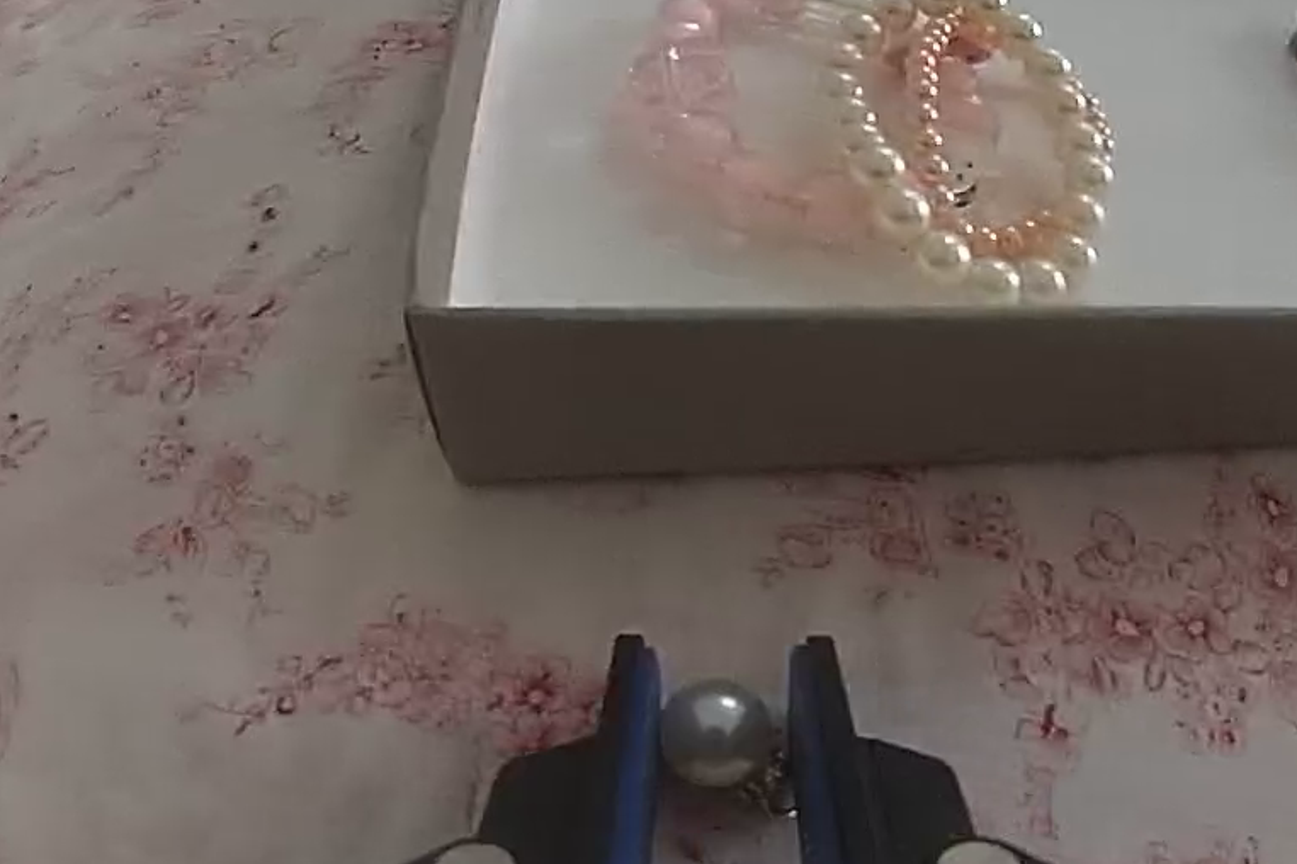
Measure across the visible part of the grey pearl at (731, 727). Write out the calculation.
Physical size ≈ 1.3 cm
Edges: (714, 789), (744, 686)
Apparent size = √((744 - 714)² + (789 - 686)²) = 107 px
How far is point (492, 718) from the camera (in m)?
0.125
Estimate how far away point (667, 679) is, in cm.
13.0
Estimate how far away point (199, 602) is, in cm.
13.3
